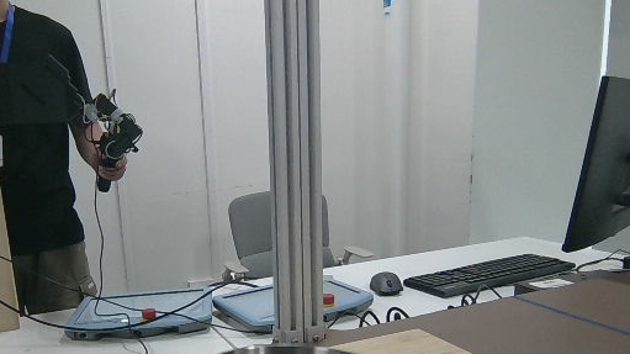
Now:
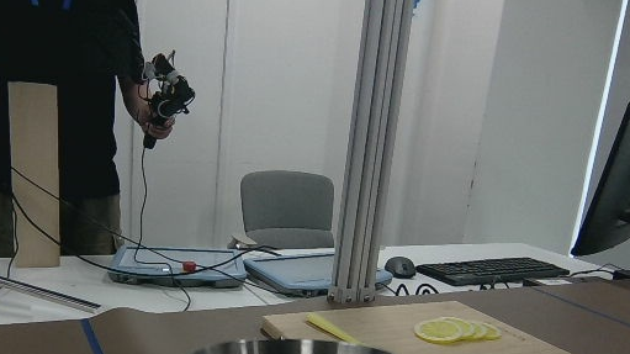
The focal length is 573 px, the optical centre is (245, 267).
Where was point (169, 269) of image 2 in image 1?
[128, 320]
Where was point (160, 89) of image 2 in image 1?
[107, 130]
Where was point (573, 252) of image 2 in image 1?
[565, 248]
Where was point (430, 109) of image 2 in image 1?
[419, 107]
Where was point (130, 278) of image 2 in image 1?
[87, 334]
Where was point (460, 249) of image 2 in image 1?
[457, 253]
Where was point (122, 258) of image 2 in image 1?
[83, 312]
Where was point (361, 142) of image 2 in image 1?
[280, 168]
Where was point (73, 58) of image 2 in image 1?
[3, 112]
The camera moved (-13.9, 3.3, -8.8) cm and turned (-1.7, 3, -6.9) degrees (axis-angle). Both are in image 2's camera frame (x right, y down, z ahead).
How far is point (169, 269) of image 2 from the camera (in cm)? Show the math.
Same point in image 1: (128, 320)
Lens distortion: small
Corrected for the turn = (128, 320) rotated by (1.7, -3, 6.9) degrees = (92, 287)
Parallax in x = 92 - 169 = -77 px
Pixels from centre = 92 - 245 = -153 px
Depth = (focal length * move right - pixels from centre * move ahead) / parallax = (573 * (-13.9) - (-153) * (-8.8)) / (-77) = (-7964.7 - 1346.4) / (-77) = -9311.1 / (-77) = 120.9 cm
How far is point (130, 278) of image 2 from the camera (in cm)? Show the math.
Same point in image 1: (87, 334)
Lens distortion: small
Corrected for the turn = (87, 334) rotated by (1.7, -3, 6.9) degrees = (49, 296)
Parallax in x = 49 - 130 = -81 px
Pixels from centre = 49 - 245 = -196 px
Depth = (focal length * move right - pixels from centre * move ahead) / parallax = (573 * (-13.9) - (-196) * (-8.8)) / (-81) = (-7964.7 - 1724.8) / (-81) = -9689.5 / (-81) = 119.6 cm
